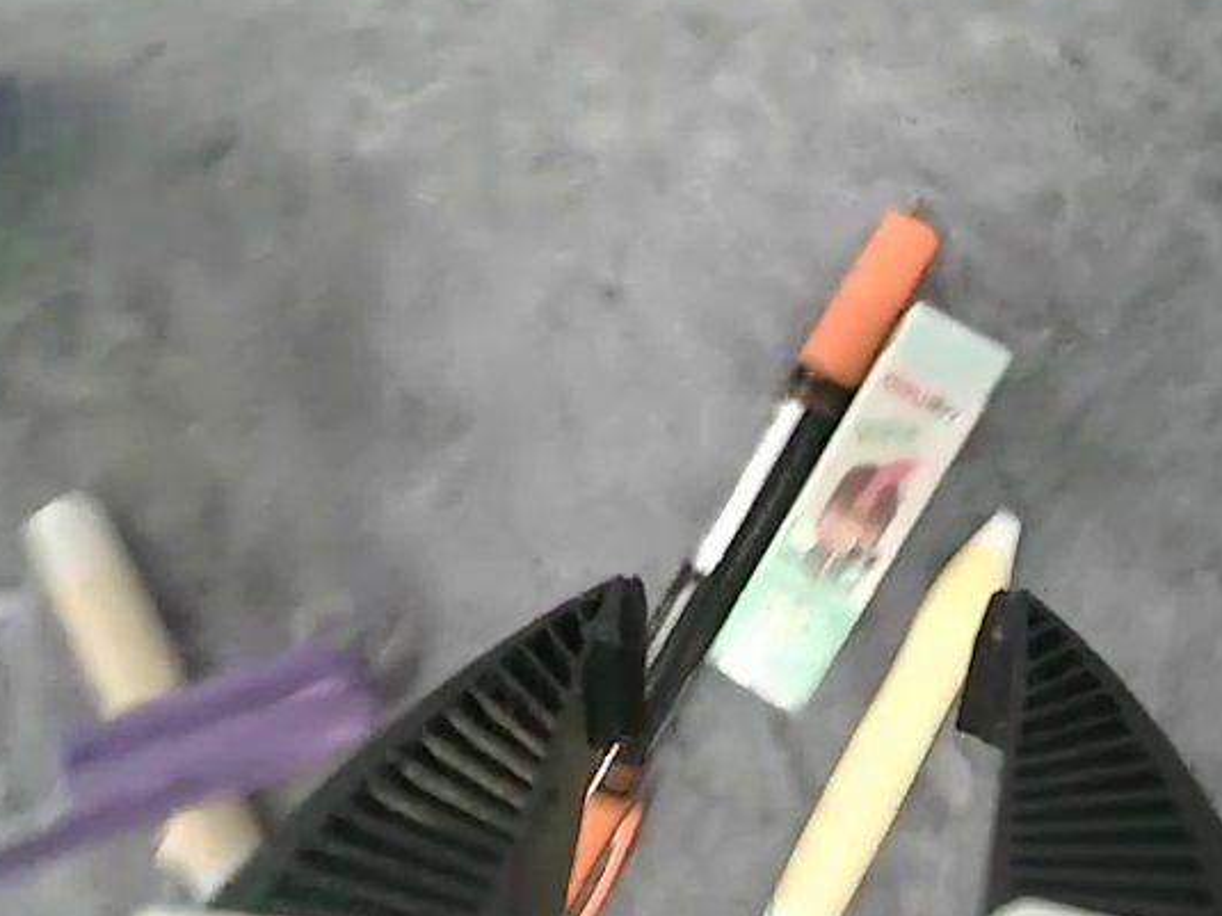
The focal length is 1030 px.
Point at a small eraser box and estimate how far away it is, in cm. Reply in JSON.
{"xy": [862, 503], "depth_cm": 15.0}
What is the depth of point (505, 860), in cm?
8.6
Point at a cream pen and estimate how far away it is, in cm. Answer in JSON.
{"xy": [889, 754], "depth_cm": 15.6}
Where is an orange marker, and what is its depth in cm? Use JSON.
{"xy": [773, 460], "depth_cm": 15.8}
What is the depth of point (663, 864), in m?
0.173
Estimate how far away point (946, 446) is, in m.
0.148
